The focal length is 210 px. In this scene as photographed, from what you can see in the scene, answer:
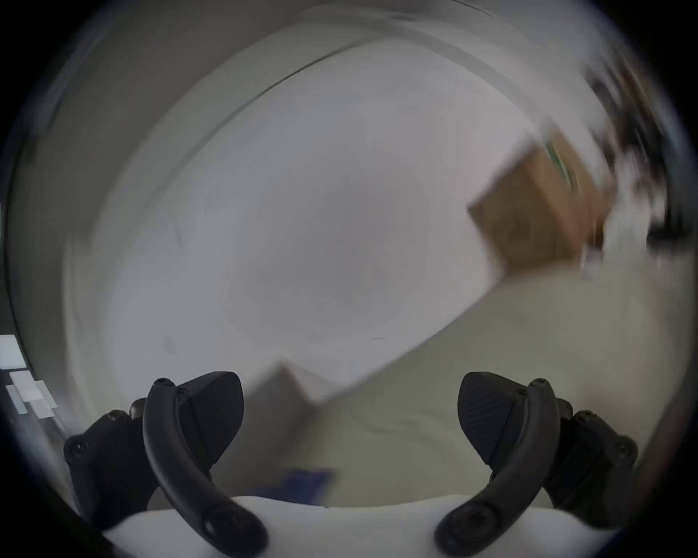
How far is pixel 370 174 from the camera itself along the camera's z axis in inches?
49.90

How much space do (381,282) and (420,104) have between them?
5.025ft

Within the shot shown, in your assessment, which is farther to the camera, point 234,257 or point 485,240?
point 234,257

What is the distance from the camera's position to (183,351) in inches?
52.81

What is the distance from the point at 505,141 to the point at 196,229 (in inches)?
107.27

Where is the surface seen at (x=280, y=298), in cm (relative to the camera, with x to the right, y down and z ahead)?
(-44.7, 12.2, 128.5)

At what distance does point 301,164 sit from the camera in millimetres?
1325

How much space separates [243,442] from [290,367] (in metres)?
0.681

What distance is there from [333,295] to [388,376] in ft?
1.869

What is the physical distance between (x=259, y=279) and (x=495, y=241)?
1.529m

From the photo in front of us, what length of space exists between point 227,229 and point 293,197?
0.568 metres

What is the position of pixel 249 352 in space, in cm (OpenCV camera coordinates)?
(-69.7, 50.8, 128.3)

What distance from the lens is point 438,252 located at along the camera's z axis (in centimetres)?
119.9

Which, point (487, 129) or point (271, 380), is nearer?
point (271, 380)

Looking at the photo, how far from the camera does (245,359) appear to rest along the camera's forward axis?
1284 millimetres

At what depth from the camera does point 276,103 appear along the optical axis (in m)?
1.402

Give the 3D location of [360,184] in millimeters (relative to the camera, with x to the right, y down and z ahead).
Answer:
(73, -628, 1271)

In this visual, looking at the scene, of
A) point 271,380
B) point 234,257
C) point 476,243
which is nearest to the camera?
point 271,380

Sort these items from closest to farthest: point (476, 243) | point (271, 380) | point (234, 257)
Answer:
point (271, 380) < point (476, 243) < point (234, 257)

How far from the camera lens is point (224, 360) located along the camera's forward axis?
1.299 metres

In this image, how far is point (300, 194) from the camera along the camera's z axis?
1312 millimetres

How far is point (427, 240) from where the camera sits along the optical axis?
1209 mm
